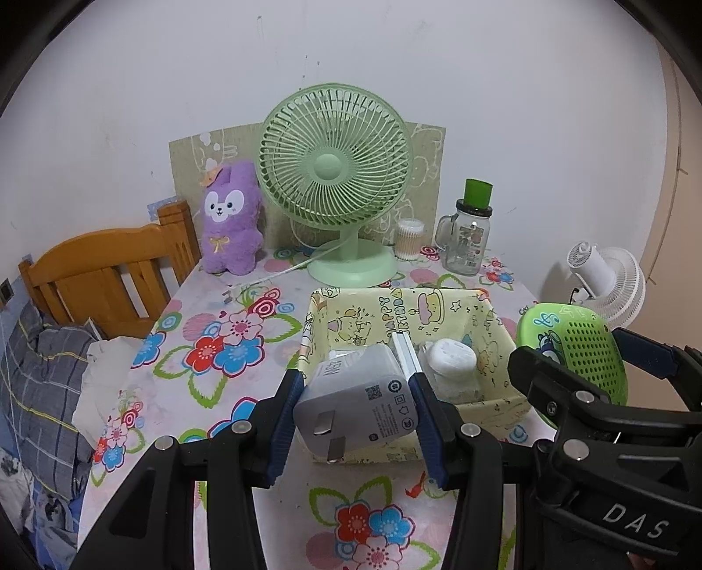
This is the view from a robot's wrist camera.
Operator: Tell me the depth offset from the green desk fan at <336, 176> to the purple plush bunny at <231, 219>. [cm]
Robot: about 13.7 cm
Operator: Need the closer of the green panda case at <575, 347> and the yellow cartoon-print storage box at <496, 318> to the camera.
Robot: the green panda case
Operator: As seen in the photo, which lies farther from the camera: the point at <573, 231> or the green lid at <478, 194>?
Robot: the point at <573, 231>
Operator: What's the spatial distance between the small white case at <452, 355> and the purple plush bunny at <231, 219>? [cm]
Robot: about 43.6 cm
Operator: Need depth of the flowered tabletop at <211, 333> from the camera. [cm]
Robot: about 36.7 cm
